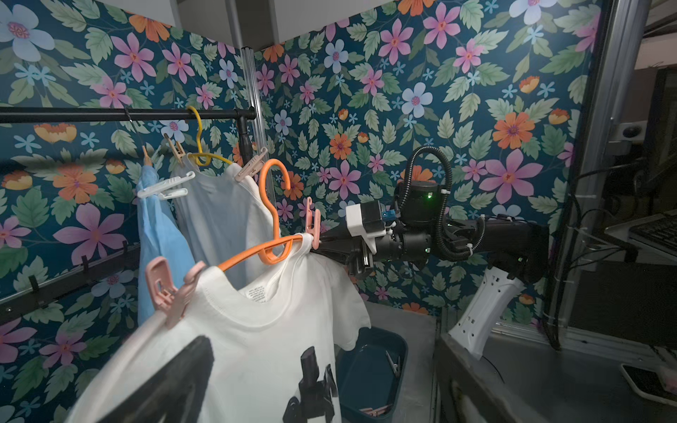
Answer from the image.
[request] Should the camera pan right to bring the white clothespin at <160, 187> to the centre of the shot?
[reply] no
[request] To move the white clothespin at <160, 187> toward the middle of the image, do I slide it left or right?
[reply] right
